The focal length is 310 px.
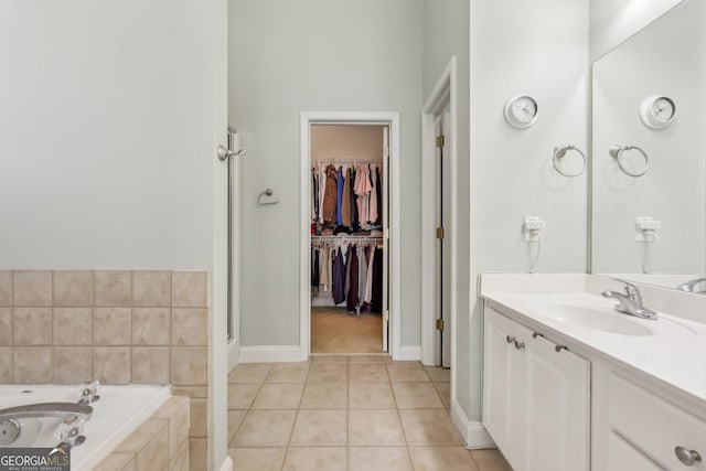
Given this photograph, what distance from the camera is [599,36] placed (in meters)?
1.59

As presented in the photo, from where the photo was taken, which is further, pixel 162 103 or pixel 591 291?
pixel 591 291

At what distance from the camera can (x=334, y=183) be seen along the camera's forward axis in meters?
4.12

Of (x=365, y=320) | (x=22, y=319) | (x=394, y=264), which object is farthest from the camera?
(x=365, y=320)

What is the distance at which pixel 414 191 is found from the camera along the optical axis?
105 inches

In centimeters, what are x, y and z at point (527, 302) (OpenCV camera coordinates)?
(79, 30, 142)

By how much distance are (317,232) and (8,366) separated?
3.06 meters

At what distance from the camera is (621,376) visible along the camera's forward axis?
812mm

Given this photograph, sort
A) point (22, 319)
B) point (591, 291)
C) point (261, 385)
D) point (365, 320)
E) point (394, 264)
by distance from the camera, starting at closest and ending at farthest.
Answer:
point (22, 319), point (591, 291), point (261, 385), point (394, 264), point (365, 320)

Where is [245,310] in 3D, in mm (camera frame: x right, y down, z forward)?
(-905, 631, 2641)

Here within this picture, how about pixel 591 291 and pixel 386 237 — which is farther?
pixel 386 237

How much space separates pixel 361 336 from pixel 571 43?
9.25 ft

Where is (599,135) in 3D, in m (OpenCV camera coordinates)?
(1.25, -0.51, 1.59)

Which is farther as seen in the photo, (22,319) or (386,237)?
(386,237)

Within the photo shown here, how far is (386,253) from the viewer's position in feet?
9.05

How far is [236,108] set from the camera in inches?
103

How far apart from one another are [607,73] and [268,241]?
7.89 feet

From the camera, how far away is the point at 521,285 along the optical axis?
1.61m

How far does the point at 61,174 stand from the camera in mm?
1209

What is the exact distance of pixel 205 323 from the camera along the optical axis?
1202mm

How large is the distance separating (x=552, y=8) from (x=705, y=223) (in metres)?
1.26

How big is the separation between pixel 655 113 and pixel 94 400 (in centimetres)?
248

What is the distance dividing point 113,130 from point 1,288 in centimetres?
74
